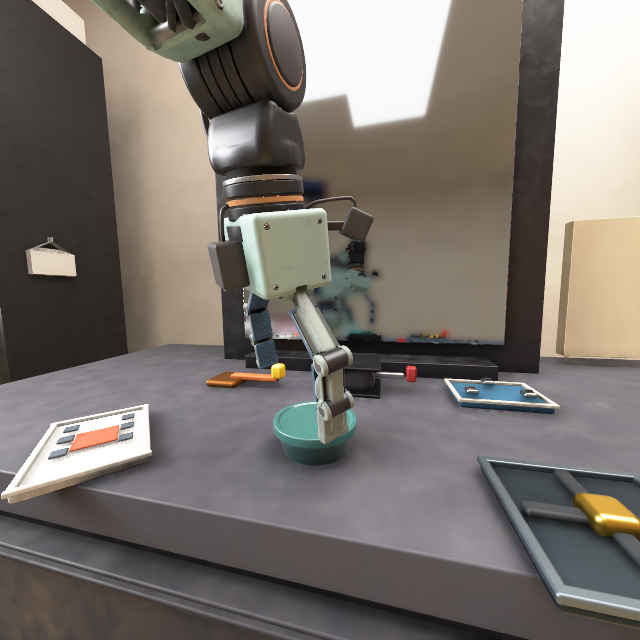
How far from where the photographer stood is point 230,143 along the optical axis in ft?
0.609

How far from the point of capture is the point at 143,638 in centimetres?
22.2

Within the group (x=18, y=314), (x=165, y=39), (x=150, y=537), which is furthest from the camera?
(x=18, y=314)

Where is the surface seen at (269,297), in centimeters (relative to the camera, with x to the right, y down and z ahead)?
(-3.7, -1.6, 19.6)

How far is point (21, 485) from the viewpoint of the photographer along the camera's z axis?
23.3 cm

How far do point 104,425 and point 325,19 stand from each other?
84.1cm

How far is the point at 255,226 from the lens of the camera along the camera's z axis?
0.177 metres

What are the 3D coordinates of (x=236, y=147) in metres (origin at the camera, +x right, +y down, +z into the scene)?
(-0.057, -0.118, 0.183)

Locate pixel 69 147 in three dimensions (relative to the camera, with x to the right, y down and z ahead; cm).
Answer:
(-85.7, -59.0, 91.6)

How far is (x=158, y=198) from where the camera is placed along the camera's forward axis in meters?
1.231

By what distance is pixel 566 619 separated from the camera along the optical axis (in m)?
0.159

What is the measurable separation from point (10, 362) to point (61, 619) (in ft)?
2.828

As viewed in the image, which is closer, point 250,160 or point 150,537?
point 250,160

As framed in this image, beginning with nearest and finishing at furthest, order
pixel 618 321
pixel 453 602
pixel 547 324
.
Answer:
pixel 453 602 < pixel 618 321 < pixel 547 324

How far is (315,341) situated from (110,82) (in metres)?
1.786

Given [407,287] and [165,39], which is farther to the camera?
[407,287]

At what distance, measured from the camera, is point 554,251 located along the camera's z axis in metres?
0.904

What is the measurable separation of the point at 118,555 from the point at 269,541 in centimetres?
15.4

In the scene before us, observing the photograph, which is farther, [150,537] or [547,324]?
[547,324]

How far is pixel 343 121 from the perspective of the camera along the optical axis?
57.1cm

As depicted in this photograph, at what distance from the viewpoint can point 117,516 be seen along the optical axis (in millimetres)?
235

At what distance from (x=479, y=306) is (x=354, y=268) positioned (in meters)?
0.269

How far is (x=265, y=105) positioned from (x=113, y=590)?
15.13 inches
